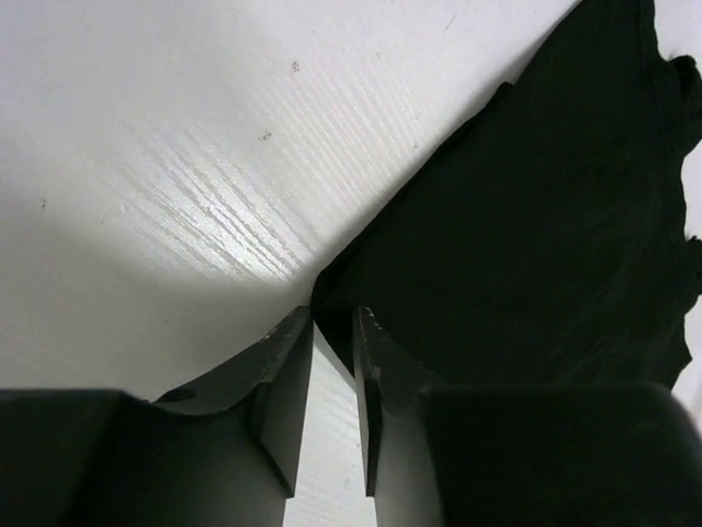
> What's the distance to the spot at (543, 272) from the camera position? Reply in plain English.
Close to 244 mm.
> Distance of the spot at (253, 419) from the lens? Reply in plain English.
Looks like 83 mm.
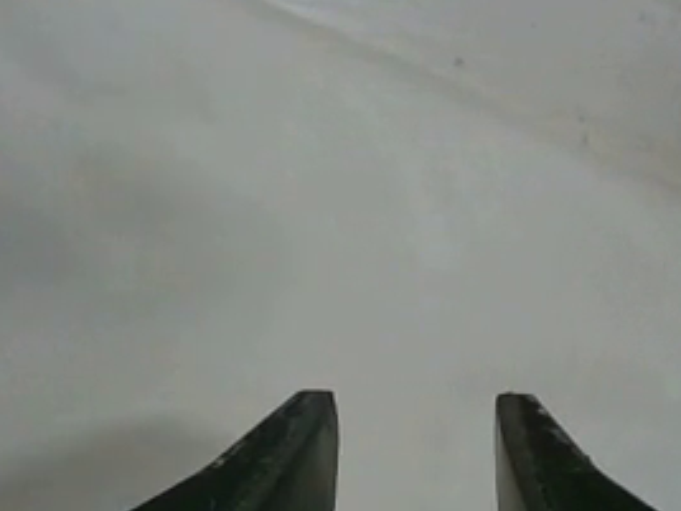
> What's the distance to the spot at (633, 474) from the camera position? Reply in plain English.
Close to 260 mm.
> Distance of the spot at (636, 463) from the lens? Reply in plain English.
Looks like 261 mm.
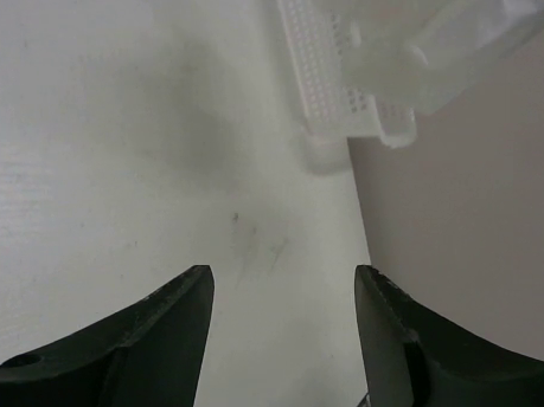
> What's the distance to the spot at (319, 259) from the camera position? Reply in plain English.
Close to 588 mm.
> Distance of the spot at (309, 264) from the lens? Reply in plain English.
Looks like 564 mm.
